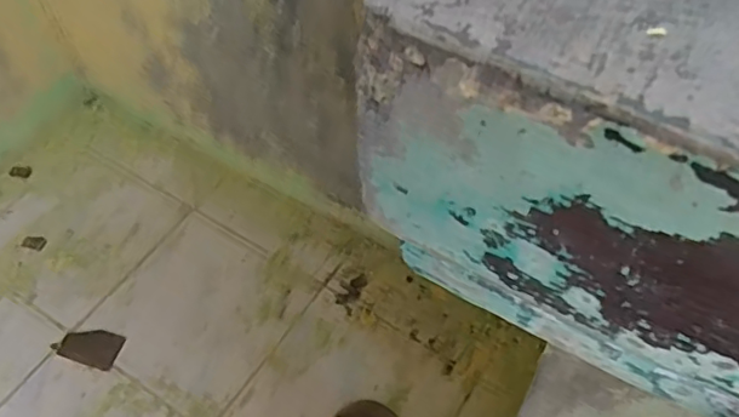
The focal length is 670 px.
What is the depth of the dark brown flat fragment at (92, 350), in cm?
108.0
